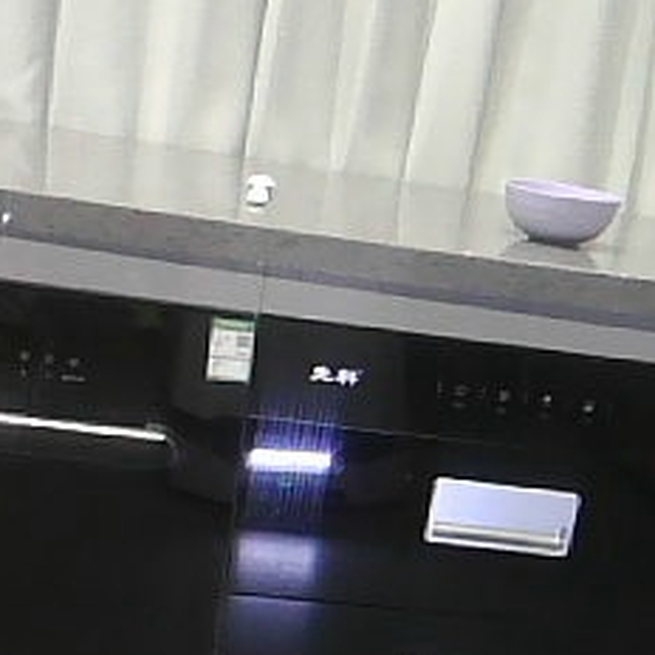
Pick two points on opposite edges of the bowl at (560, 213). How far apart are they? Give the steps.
Real size: about 11.4 cm
Endpoints: (507, 207), (610, 219)
Size in pixels = sqrt((610 - 507)^2 + (219 - 207)^2) = 104 px
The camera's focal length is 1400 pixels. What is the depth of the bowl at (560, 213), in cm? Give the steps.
Distance from the camera = focal length * real size / size in pixels = 1400 * 11.4 / 104 = 153.5 cm
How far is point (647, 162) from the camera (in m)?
2.049
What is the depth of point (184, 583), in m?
1.520
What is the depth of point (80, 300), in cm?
140.2
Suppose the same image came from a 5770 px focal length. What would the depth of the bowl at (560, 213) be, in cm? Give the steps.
Distance from the camera = focal length * real size / size in pixels = 5770 * 11.4 / 104 = 632.5 cm
